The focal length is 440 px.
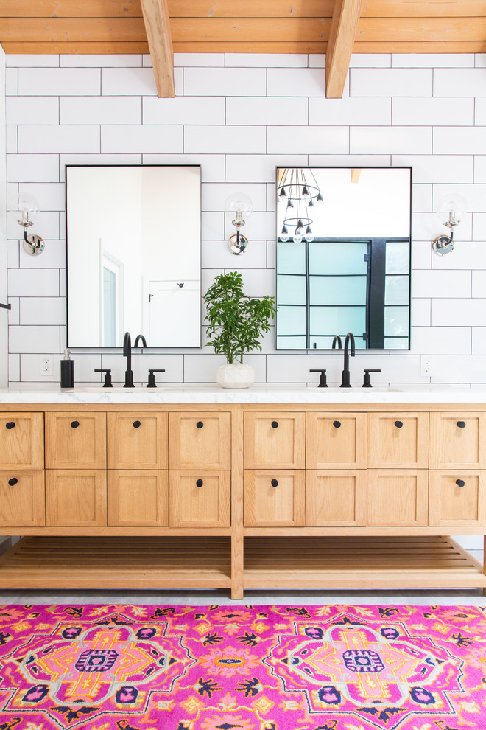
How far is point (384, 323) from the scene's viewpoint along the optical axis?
2.50 m

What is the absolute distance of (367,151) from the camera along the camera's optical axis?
2488mm

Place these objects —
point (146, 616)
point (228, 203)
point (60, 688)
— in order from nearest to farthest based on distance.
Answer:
point (60, 688), point (146, 616), point (228, 203)

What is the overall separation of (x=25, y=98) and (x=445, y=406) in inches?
107

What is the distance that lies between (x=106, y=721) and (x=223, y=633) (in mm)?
531

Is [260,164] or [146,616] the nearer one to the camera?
[146,616]

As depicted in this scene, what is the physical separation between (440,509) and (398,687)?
755mm

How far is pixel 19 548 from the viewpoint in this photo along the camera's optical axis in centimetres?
222

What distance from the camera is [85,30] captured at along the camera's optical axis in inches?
92.5

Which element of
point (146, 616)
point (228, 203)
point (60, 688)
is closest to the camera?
point (60, 688)

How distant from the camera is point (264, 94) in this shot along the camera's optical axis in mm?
2461

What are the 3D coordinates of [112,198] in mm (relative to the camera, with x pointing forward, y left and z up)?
(2455, 722, 918)

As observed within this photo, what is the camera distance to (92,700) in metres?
1.40

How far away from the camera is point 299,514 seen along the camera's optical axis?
1.96 meters

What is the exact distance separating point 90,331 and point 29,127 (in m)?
1.18

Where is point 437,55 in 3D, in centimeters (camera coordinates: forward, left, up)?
(246, -108, 171)

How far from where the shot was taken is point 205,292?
2.50m

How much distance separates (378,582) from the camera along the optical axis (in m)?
1.96

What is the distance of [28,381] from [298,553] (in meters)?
1.73

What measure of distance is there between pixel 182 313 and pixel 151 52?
4.25 ft

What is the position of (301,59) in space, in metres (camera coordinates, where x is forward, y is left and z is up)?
(2.45, -0.32, 1.68)

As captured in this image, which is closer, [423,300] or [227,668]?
[227,668]

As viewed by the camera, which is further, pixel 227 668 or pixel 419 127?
pixel 419 127
